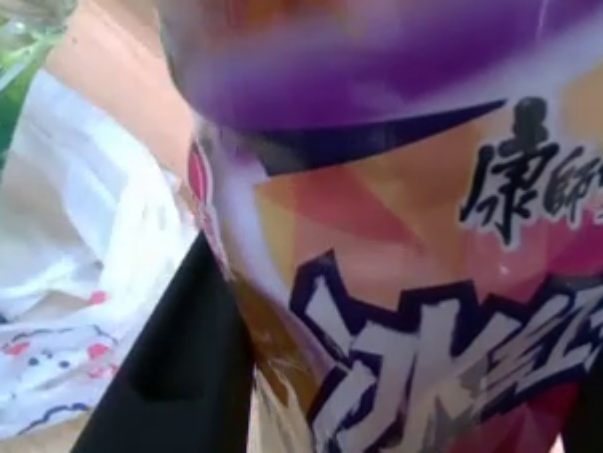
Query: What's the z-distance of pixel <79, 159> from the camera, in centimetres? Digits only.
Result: 38.1
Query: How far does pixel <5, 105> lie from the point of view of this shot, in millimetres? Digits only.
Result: 329
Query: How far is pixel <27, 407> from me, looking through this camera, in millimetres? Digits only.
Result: 293
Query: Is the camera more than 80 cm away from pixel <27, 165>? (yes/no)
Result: no
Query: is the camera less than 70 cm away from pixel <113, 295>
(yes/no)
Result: yes
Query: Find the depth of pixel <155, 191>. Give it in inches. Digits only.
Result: 14.0
